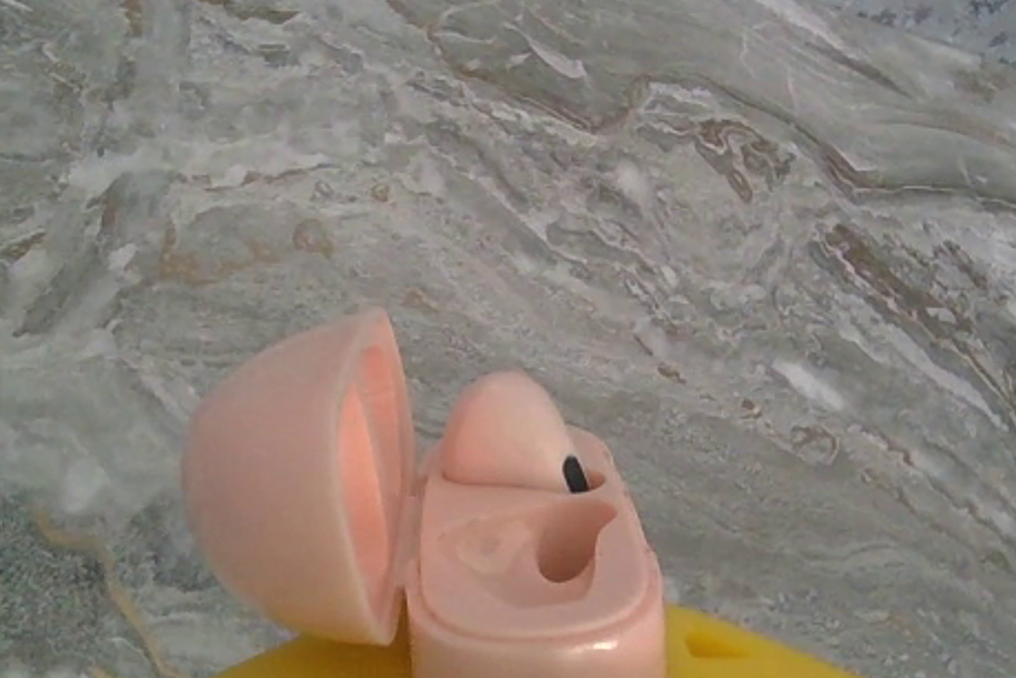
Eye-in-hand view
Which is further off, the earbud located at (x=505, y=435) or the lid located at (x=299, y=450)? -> the earbud
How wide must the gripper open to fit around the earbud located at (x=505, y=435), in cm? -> 1.2 cm
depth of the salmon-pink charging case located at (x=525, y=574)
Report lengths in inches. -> 2.8 in
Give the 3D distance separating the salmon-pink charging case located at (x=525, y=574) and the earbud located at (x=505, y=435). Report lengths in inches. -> 0.6 in
